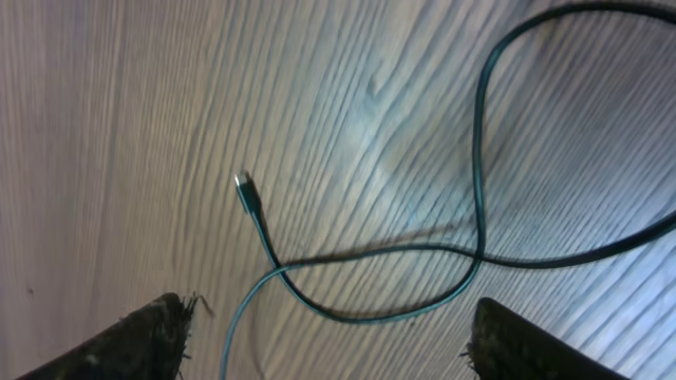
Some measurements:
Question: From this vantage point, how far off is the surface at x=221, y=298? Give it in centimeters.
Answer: roughly 30.3cm

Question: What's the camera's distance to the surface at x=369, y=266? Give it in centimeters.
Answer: roughly 24.1cm

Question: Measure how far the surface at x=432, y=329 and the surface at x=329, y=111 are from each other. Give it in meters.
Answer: roughly 0.165m

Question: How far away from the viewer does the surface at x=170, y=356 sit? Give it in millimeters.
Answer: roughly 88mm

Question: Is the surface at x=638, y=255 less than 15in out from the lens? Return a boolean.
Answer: true

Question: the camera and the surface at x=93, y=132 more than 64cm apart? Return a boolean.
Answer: false

